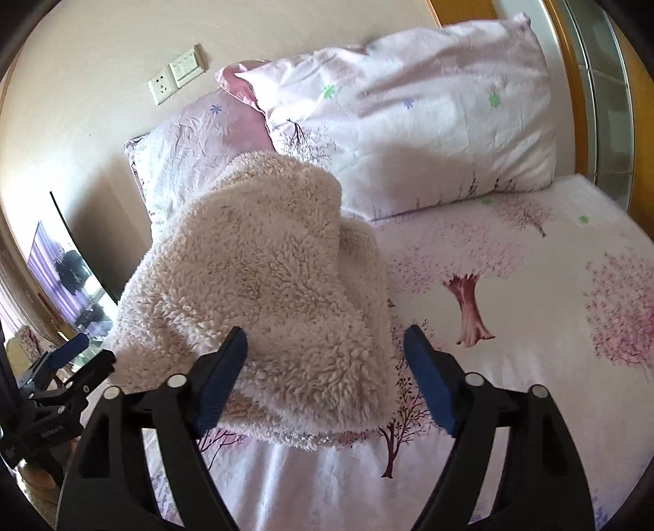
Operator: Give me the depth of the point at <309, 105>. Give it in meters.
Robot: 0.345 m
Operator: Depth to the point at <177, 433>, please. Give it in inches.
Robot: 1.8 in
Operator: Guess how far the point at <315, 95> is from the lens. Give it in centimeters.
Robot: 33.1 cm
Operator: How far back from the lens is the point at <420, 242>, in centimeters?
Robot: 32.9 cm
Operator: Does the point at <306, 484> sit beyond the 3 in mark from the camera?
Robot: yep
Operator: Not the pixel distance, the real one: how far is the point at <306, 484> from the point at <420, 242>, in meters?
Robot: 0.311 m
